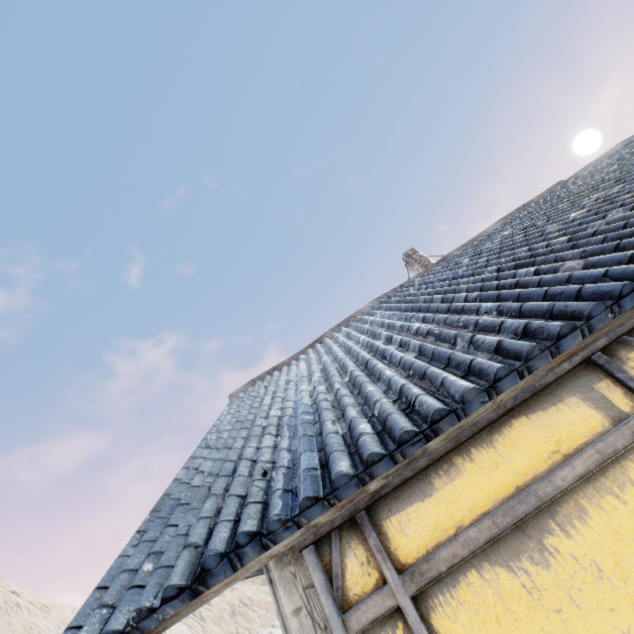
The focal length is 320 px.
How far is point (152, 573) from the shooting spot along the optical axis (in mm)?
1807

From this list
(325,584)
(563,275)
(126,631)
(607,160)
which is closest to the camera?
(126,631)

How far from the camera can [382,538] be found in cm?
187

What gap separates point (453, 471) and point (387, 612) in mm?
814

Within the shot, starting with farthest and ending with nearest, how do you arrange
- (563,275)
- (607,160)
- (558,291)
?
(607,160) → (563,275) → (558,291)

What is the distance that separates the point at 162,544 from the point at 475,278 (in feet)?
11.6

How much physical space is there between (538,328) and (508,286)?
3.47ft

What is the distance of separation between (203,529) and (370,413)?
1.19 meters

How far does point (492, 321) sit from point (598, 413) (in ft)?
2.52

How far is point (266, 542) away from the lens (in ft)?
4.97

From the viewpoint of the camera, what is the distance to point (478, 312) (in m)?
2.49

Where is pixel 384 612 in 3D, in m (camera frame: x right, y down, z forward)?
(0.36, 1.56, 1.67)

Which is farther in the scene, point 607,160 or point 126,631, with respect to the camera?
point 607,160

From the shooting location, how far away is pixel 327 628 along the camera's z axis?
1.73 metres

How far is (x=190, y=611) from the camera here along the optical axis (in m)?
1.76

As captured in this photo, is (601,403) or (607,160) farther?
(607,160)

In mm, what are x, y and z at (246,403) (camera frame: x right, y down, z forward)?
(-1024, 1253, 4582)

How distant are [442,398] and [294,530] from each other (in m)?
0.99

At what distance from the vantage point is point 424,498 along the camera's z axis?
1.91 metres

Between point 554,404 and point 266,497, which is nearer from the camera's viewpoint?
point 266,497

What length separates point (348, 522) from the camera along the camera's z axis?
6.44 feet

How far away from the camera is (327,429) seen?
6.75 ft

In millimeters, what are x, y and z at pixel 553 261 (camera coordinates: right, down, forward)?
(1900, -450, 2549)
